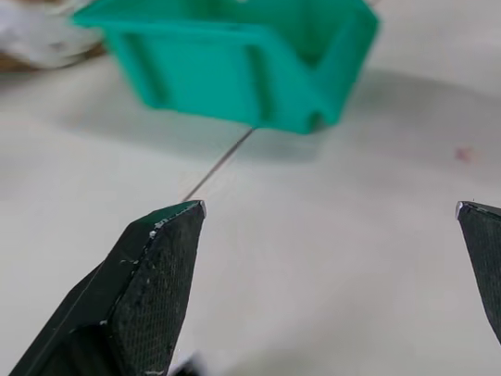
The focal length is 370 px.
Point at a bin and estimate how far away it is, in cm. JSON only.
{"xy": [274, 58], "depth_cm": 22.0}
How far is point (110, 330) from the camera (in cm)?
5.6
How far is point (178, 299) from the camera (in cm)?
8.0
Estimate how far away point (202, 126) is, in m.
0.283
